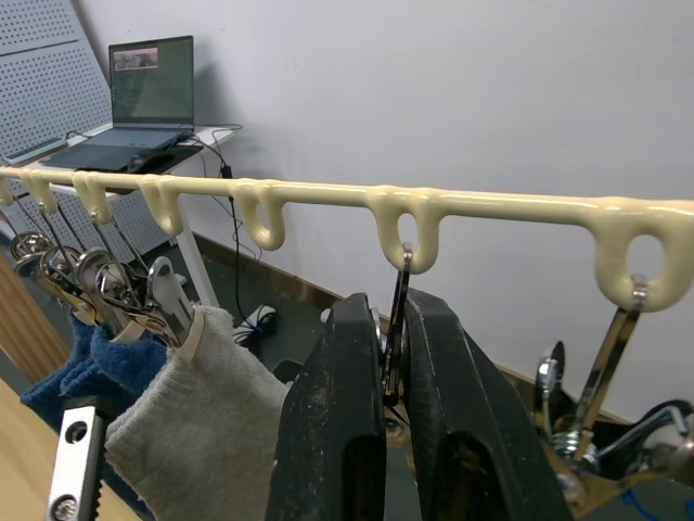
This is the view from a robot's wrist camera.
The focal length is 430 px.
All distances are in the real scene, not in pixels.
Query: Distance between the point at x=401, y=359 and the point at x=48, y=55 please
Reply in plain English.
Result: A straight line from the point at x=401, y=359 to the point at x=48, y=55 would be 158.3 cm long.
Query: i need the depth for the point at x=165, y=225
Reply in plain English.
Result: In this image, the depth of the point at x=165, y=225 is roughly 12.2 cm.
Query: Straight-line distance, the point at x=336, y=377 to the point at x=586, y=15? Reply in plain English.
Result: A string stretched from the point at x=336, y=377 to the point at x=586, y=15 would measure 68.5 cm.
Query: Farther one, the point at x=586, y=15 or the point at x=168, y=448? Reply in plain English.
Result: As for the point at x=586, y=15 and the point at x=168, y=448, the farther away is the point at x=586, y=15.
